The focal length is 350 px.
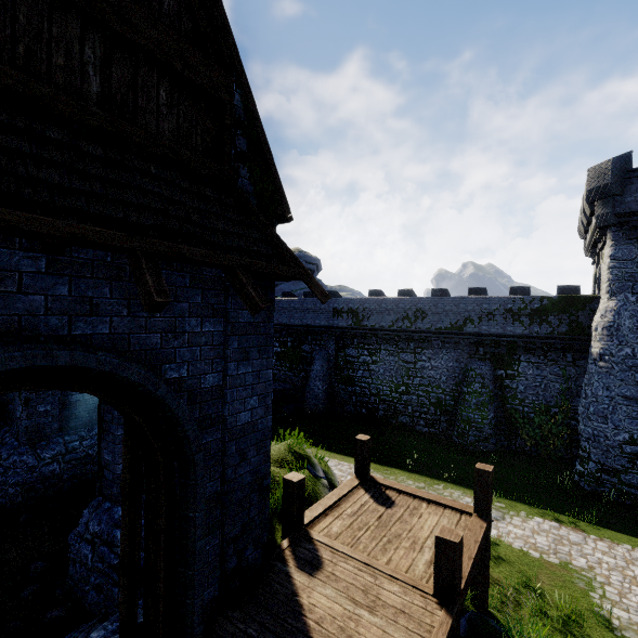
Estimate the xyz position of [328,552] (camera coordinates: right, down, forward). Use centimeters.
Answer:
(17, 420, 614)

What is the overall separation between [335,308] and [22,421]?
2371 centimetres

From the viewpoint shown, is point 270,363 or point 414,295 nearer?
point 270,363

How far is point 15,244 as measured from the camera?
2.91m

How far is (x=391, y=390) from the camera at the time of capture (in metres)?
28.2

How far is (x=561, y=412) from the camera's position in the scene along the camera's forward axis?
2172cm

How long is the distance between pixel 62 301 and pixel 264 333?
8.83ft

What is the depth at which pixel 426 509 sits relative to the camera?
7.91m

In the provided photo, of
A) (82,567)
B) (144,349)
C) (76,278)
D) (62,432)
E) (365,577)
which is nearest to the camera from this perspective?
(76,278)

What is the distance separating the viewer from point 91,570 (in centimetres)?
607

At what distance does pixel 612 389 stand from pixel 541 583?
36.7 ft

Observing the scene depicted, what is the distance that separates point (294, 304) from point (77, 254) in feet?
98.9

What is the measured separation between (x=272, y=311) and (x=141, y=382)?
2.36 m

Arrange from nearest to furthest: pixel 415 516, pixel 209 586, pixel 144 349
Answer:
1. pixel 144 349
2. pixel 209 586
3. pixel 415 516

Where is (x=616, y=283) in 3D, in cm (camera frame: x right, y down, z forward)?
(1537, -181, 1809)

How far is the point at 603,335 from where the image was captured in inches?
712

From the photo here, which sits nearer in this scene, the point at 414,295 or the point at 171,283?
the point at 171,283

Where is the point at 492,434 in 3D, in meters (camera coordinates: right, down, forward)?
(11.39, 7.67, 22.81)

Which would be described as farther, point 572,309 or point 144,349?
point 572,309

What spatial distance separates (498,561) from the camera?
11890 millimetres

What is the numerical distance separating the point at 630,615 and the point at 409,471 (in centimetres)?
992

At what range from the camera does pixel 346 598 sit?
5145 millimetres

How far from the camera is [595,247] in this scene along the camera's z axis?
2374cm
